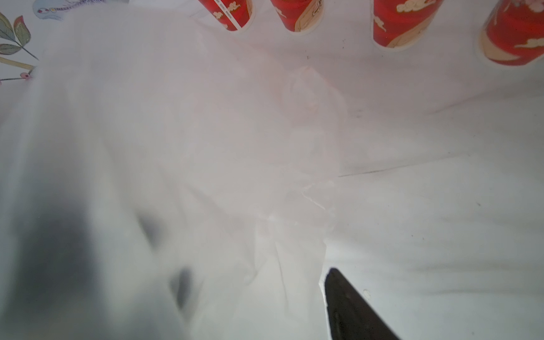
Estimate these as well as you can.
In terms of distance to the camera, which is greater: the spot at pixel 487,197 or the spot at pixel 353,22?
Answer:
The spot at pixel 353,22
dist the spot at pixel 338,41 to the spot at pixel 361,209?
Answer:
Approx. 21.0cm
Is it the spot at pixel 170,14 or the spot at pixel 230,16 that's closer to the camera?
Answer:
The spot at pixel 230,16
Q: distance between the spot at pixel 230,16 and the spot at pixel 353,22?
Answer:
Approx. 17.5cm
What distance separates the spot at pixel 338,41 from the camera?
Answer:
Approx. 28.9cm
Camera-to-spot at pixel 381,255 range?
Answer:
Approx. 25.7cm
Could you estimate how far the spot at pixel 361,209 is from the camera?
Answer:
Approx. 26.7cm
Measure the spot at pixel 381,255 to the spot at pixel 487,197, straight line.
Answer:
Approx. 11.5cm
